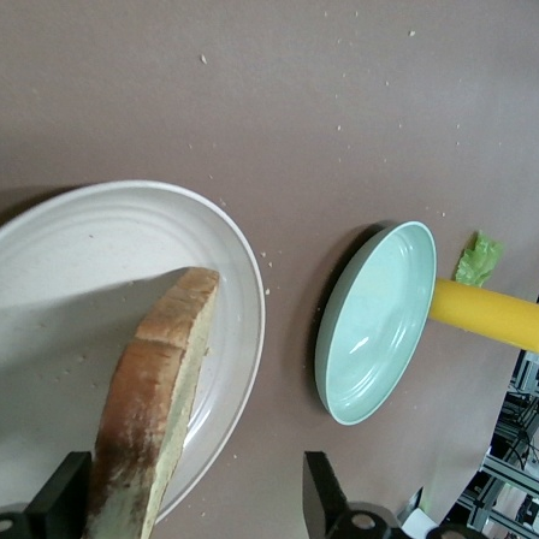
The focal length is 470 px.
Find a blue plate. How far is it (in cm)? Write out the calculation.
Pixel: (374, 318)
Opposite edges: (334, 418), (413, 221)
Span in the image = √((413 − 334)² + (418 − 221)²) = 212 px
Physical span ≈ 19.4 cm
Distance = focal length × physical span ÷ span in the image = 470 × 19.4 ÷ 212 = 43.0 cm
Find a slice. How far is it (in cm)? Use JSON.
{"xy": [144, 420], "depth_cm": 14.1}
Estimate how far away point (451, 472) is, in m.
1.075
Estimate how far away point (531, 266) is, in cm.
104.2
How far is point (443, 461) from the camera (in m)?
0.968
